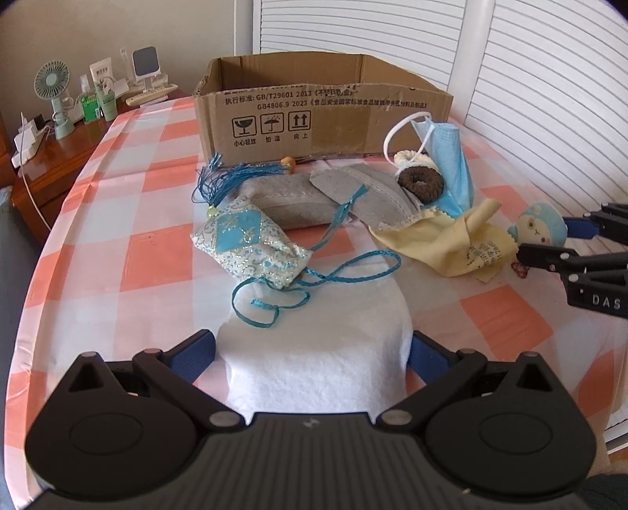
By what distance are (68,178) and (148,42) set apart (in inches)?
22.10

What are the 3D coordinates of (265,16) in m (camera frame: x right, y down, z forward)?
(-0.146, -0.816, 0.698)

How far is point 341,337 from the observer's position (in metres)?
0.14

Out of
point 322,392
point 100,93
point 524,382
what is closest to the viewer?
point 524,382

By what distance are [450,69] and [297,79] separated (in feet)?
0.98

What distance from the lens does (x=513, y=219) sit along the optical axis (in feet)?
0.77

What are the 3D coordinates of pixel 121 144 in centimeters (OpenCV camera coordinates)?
(-24.5, -15.5, 30.0)

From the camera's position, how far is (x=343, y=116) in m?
0.24

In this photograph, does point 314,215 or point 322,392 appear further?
point 314,215

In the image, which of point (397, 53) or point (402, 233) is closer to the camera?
point (402, 233)

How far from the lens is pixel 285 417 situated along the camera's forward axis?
6.0cm

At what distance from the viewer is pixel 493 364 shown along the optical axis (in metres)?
0.08

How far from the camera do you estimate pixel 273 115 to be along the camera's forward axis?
8.88 inches

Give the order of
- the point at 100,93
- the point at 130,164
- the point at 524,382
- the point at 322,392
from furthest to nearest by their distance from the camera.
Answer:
the point at 100,93, the point at 130,164, the point at 322,392, the point at 524,382

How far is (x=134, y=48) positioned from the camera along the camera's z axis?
1.938ft

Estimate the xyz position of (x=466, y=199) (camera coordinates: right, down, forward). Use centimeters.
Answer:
(12.2, -5.0, 20.1)

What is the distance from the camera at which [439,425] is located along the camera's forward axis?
2.11 inches

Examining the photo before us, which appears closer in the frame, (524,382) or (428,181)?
(524,382)

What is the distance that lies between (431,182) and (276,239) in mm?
145

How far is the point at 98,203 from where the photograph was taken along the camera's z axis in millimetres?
223

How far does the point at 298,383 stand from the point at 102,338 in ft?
0.41

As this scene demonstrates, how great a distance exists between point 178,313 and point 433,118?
0.955ft

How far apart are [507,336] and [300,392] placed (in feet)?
0.45
